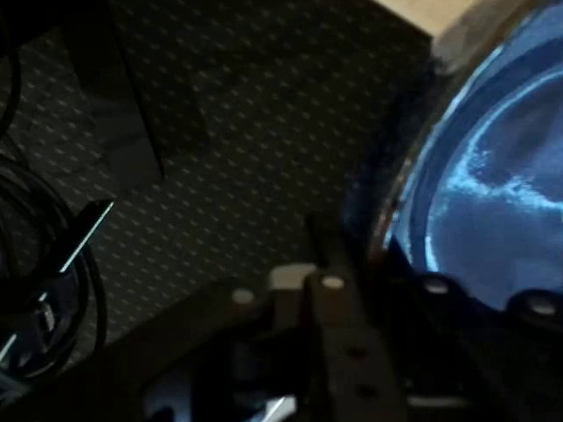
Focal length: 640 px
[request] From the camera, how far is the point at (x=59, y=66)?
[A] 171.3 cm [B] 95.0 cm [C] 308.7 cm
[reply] B
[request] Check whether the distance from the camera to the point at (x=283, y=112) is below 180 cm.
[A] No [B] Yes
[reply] B
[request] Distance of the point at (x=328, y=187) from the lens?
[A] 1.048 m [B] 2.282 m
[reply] A
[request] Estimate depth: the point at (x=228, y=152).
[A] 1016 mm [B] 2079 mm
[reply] A
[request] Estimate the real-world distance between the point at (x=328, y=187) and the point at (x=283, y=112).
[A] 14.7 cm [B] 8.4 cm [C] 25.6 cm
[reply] A
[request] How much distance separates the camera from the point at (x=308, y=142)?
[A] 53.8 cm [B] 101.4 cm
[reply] B
